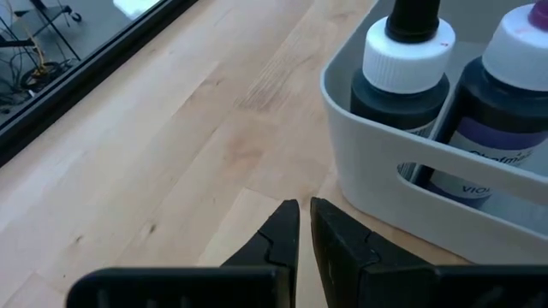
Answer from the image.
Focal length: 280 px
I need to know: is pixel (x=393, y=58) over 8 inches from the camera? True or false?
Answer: false
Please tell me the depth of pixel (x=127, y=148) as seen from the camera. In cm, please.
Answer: 22.2
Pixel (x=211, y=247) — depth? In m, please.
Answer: 0.162
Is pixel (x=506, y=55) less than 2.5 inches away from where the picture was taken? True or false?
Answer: false
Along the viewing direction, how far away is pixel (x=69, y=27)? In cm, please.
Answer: 234.1
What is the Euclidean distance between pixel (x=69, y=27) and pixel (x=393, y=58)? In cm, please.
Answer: 307.4
